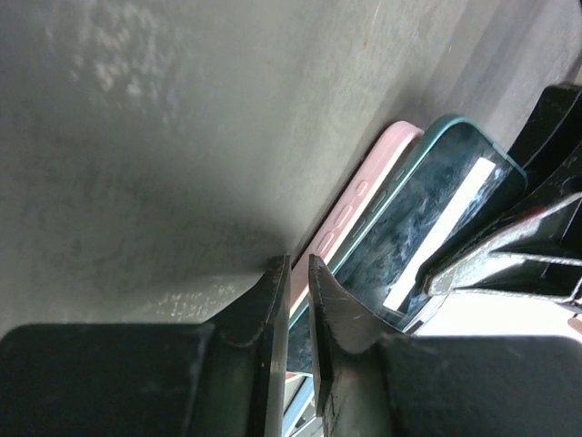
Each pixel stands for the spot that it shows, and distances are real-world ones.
From pixel column 496, row 195 to pixel column 240, row 338 it is 14.6 centimetres.
When pixel column 200, row 299 and pixel column 99, row 174 are compared by distance to the camera, the closer is pixel column 99, row 174.
Of pixel column 116, row 375 and pixel column 467, row 57, the one nearer the lens is pixel column 116, row 375.
From the viewpoint of this photo, pixel column 496, row 195 is 16.5 centimetres away.
